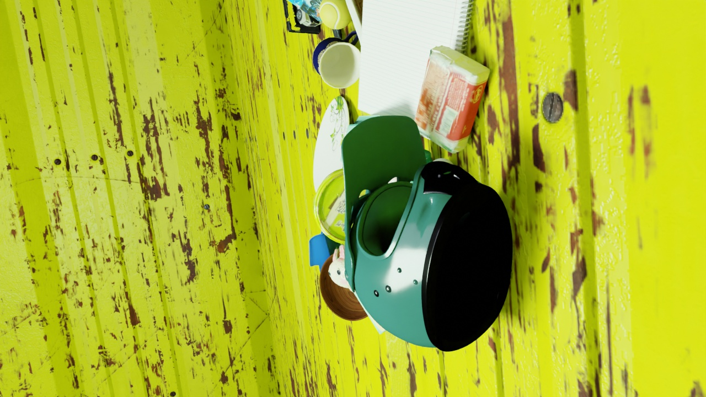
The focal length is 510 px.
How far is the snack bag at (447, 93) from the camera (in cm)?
63.4
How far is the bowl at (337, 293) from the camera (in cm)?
107.3
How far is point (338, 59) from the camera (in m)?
0.941
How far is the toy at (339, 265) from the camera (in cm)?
92.7
